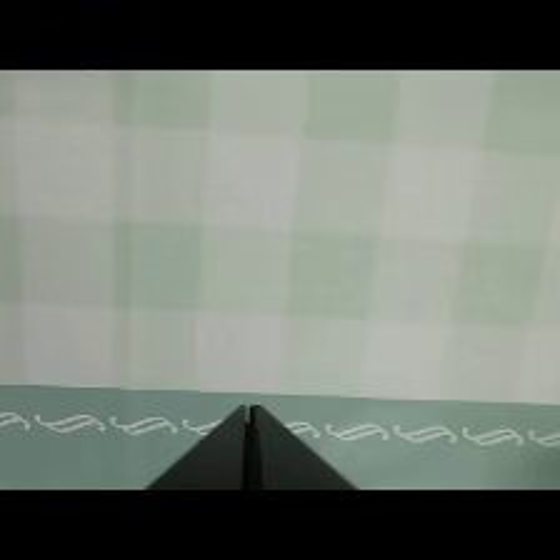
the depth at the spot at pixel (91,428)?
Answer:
~11.4 inches
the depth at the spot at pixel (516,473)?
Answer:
~12.5 inches
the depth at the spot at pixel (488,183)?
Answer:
~10.7 inches
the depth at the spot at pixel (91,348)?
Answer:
~10.9 inches
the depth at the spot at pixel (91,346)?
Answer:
~10.9 inches
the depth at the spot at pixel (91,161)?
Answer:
~10.0 inches
